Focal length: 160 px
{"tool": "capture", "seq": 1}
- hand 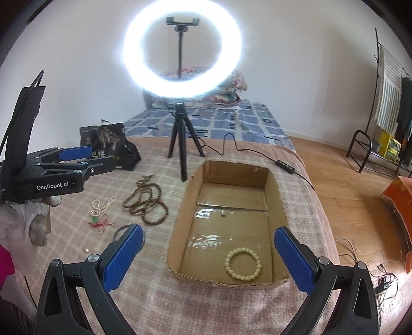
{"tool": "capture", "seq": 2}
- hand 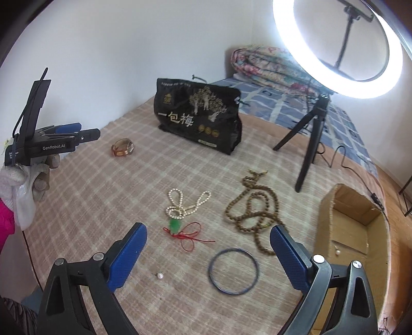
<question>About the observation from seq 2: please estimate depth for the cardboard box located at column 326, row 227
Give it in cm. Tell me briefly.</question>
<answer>Approximately 17.9 cm.</answer>
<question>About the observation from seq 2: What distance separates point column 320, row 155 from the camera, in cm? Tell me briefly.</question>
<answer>Close to 37.7 cm.</answer>
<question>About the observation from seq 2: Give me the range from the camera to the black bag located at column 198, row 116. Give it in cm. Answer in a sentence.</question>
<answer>The depth is 34.2 cm.</answer>
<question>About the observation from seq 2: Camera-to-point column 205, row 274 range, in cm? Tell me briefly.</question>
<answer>Maybe 18.7 cm.</answer>
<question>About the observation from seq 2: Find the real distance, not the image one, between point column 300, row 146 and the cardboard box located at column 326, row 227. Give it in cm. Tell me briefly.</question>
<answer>Estimated: 28.8 cm.</answer>
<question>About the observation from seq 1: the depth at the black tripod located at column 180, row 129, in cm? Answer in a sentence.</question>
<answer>The black tripod located at column 180, row 129 sits about 39.0 cm away.</answer>
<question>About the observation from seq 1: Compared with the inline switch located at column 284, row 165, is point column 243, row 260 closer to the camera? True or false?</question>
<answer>true</answer>
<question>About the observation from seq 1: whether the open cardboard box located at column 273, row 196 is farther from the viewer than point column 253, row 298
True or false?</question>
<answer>true</answer>
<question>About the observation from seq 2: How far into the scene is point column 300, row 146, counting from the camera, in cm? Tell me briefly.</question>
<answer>Approximately 39.6 cm.</answer>
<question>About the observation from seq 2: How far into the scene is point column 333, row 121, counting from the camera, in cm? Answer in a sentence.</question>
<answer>I'd estimate 64.7 cm.</answer>
